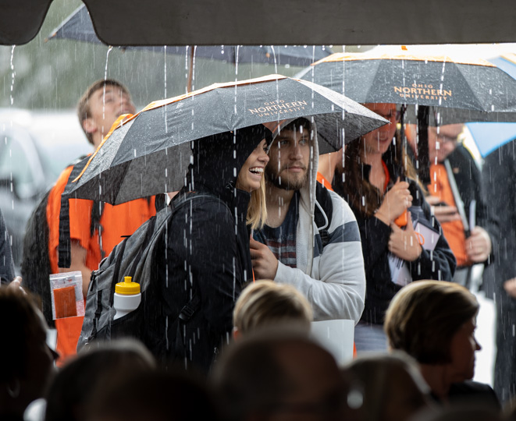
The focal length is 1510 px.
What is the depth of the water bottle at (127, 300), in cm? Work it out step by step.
Edge pixels: (125, 276), (125, 315)
Physical span ≈ 16.8 cm
Span in pixels = 315 − 276 = 39 px
Depth = focal length × physical span ÷ span in pixels = 1510 × 16.8 ÷ 39 = 650.5 cm
